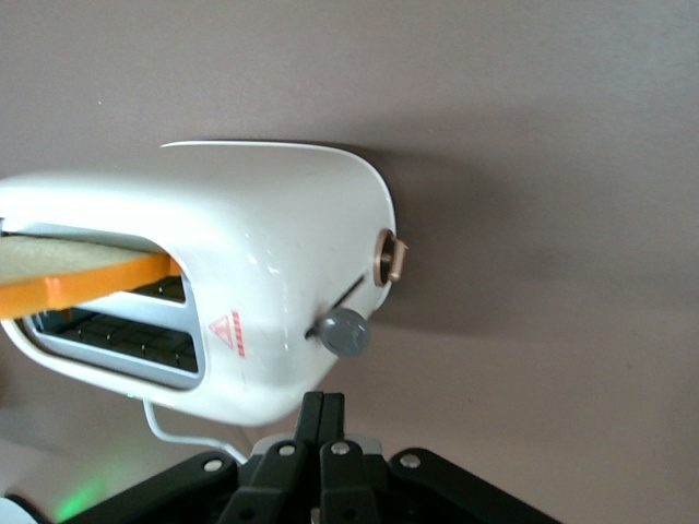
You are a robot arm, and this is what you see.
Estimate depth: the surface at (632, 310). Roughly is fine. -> 280 millimeters
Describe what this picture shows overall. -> A shiny white toaster appears on its side against a plain grey-brown surface, with a slice of bread that looks like a toy sticking out of one slot. A black mechanical gripper reaches in from the bottom edge, and there is a green glow in the lower left.
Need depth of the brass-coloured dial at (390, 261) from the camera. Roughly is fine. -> 283 millimeters
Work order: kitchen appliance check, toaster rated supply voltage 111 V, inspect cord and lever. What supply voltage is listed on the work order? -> 111 V
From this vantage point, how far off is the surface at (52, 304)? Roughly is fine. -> 169 millimeters
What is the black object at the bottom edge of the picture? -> It is a mechanical gripper with visible screws.
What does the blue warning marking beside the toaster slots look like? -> It's red, not blue: a triangle with lettering.
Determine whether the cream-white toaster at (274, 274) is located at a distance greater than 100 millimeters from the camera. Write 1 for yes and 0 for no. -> 1
